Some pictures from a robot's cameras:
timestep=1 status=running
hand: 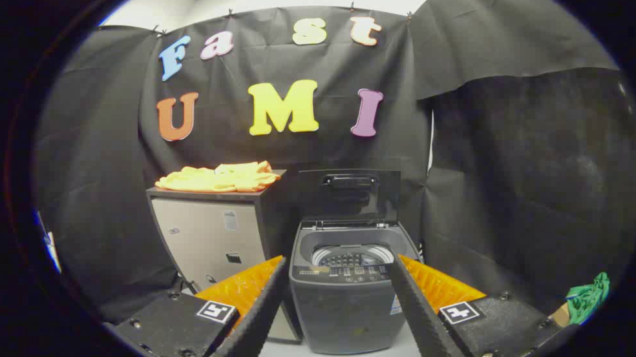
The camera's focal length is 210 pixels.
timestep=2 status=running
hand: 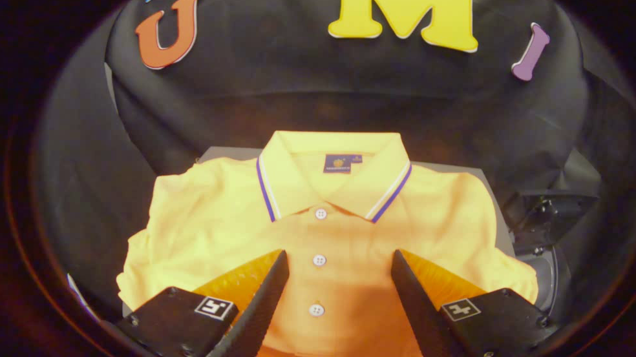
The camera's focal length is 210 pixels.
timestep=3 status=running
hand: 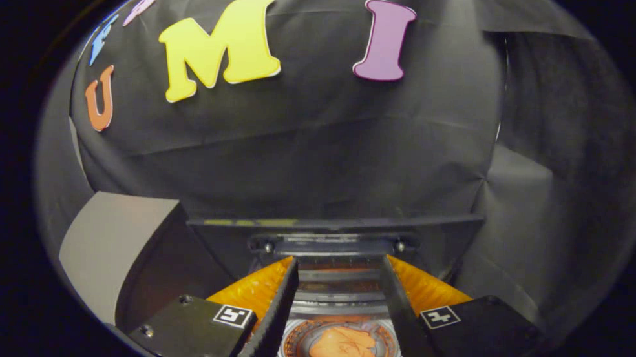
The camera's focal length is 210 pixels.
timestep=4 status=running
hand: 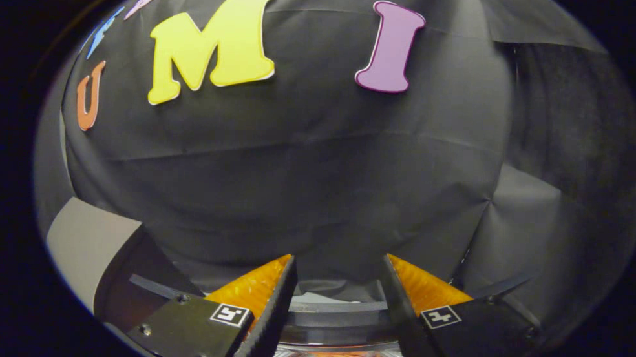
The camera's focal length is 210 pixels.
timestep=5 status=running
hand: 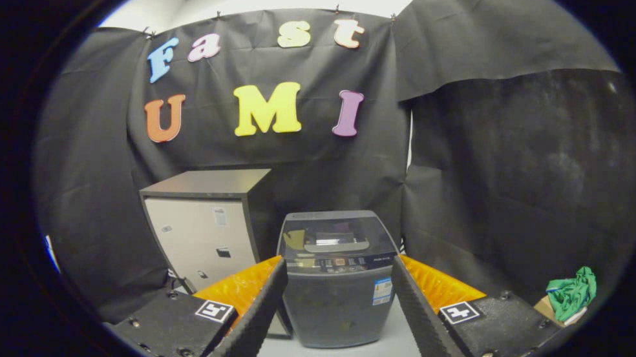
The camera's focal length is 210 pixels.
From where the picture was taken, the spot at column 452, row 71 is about 55 cm away.
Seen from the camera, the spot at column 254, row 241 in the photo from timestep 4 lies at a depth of 51 cm.
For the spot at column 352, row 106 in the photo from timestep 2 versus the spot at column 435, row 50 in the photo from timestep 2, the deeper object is the spot at column 352, row 106 in the photo from timestep 2.
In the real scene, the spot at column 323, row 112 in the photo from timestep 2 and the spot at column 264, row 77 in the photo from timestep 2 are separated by 22 cm, point to point.
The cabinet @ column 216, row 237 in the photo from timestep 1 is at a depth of 47 cm.
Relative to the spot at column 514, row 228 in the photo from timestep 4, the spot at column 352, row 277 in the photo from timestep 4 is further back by 20 cm.
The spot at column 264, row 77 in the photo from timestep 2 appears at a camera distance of 51 cm.
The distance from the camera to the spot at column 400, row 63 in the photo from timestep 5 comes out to 87 cm.
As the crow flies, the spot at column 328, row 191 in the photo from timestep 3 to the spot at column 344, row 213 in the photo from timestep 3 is 9 cm.
